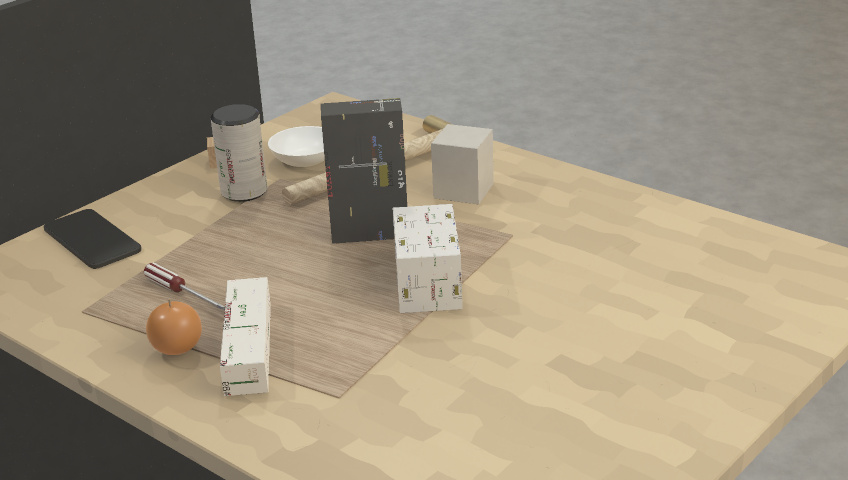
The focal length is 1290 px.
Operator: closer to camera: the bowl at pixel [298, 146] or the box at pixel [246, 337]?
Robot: the box
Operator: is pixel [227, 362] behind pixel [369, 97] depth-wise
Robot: no
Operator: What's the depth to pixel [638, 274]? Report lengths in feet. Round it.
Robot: 5 ft
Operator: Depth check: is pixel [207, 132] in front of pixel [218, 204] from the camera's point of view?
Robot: no
